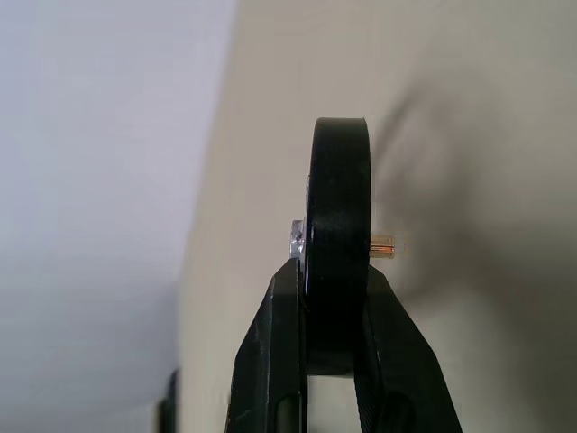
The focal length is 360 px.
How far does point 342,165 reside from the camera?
0.077m

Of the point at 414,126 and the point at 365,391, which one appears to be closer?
the point at 365,391

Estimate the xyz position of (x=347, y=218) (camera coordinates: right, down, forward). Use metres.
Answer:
(0.013, 0.001, 0.072)

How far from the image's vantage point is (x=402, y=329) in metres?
0.068

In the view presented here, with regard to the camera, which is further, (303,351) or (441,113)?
(441,113)

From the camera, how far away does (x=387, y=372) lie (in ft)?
0.204

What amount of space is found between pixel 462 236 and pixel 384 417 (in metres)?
0.076

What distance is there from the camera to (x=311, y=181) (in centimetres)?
7.6

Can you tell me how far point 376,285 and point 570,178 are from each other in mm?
62

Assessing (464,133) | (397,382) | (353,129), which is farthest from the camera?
(464,133)

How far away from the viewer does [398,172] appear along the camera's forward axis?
15.3 centimetres

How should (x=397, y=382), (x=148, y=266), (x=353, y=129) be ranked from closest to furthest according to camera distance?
1. (x=397, y=382)
2. (x=353, y=129)
3. (x=148, y=266)

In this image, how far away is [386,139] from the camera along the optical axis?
16.4 cm

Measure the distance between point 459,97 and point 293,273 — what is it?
0.093 m

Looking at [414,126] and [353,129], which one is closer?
[353,129]

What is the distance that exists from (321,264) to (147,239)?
821 millimetres

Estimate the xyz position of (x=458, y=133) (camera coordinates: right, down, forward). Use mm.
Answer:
(63, -30, 126)

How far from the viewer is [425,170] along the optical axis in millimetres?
138

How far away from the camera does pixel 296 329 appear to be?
0.067m

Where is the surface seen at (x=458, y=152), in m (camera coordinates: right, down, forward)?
(0.062, -0.022, 0.125)

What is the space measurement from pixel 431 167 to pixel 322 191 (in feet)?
0.260

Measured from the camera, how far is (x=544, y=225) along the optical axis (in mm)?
96
